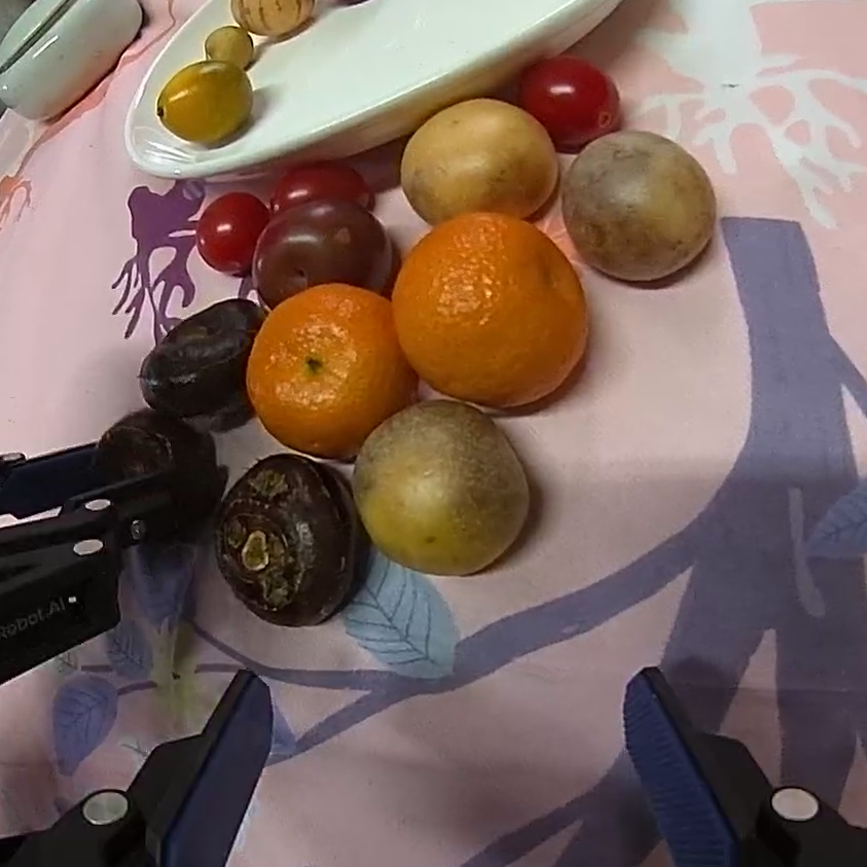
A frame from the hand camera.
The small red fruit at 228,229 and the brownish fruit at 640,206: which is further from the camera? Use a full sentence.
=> Between the small red fruit at 228,229 and the brownish fruit at 640,206, the one lying at greater depth is the small red fruit.
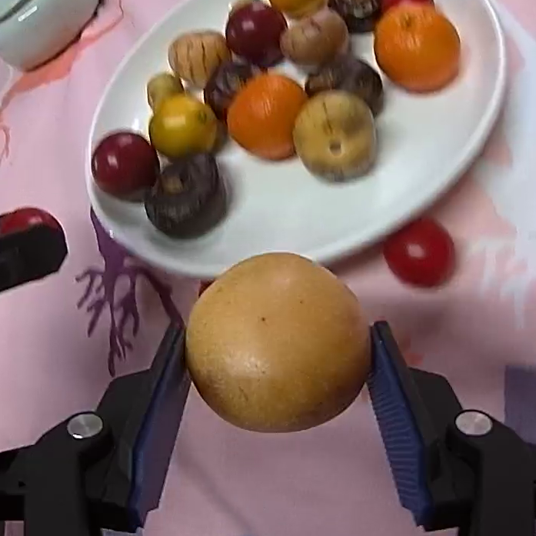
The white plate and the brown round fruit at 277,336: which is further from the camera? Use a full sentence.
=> Between the white plate and the brown round fruit at 277,336, the one lying at greater depth is the white plate.
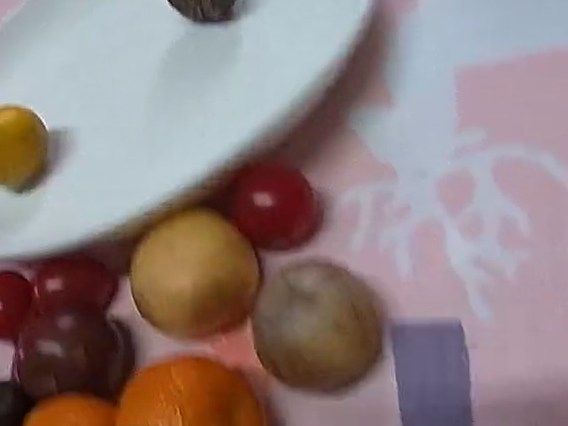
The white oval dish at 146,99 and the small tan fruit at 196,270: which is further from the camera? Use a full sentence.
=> Between the white oval dish at 146,99 and the small tan fruit at 196,270, the one lying at greater depth is the white oval dish.
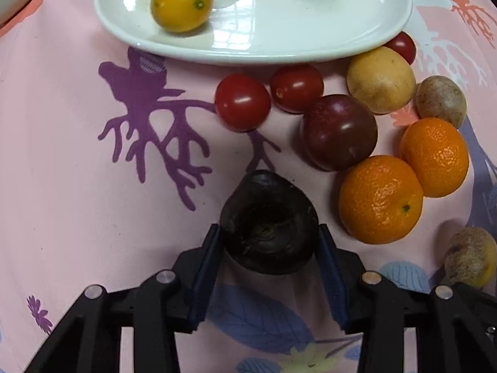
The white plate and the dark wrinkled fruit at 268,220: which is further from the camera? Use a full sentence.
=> Between the white plate and the dark wrinkled fruit at 268,220, the one lying at greater depth is the white plate.
